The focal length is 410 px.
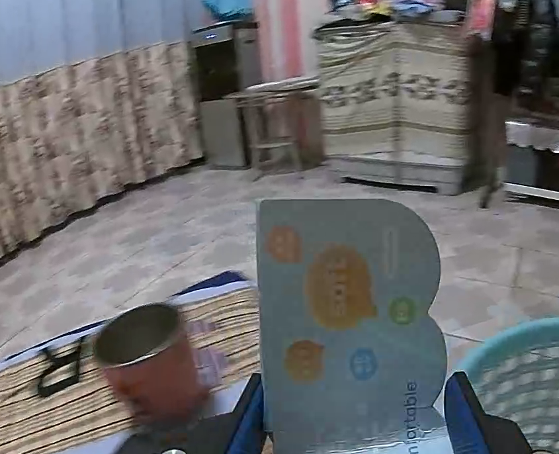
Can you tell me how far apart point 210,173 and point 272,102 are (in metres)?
0.65

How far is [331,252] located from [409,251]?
2.1cm

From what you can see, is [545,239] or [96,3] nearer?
[545,239]

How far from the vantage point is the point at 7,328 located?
1.37 meters

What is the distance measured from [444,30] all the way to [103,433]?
1.92 metres

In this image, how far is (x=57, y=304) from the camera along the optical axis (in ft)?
4.86

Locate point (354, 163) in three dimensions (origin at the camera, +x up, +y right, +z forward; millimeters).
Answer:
(343, 395, 2158)

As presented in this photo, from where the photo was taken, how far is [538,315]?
3.267 ft

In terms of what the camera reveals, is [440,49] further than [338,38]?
No

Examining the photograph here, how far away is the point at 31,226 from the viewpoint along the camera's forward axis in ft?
7.09

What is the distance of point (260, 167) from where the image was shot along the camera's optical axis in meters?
2.73

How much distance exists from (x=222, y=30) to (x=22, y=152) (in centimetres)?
146.6

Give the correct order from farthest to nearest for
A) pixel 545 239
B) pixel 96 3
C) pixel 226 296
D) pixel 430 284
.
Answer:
1. pixel 96 3
2. pixel 545 239
3. pixel 226 296
4. pixel 430 284

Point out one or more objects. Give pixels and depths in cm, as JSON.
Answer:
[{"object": "blue card", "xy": [356, 423], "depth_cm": 10.3}]

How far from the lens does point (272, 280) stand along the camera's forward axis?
10.7 centimetres

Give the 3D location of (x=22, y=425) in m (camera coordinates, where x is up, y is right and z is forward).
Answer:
(-0.162, -0.242, 0.282)

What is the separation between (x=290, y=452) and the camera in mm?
103

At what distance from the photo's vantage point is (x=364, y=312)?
0.348ft
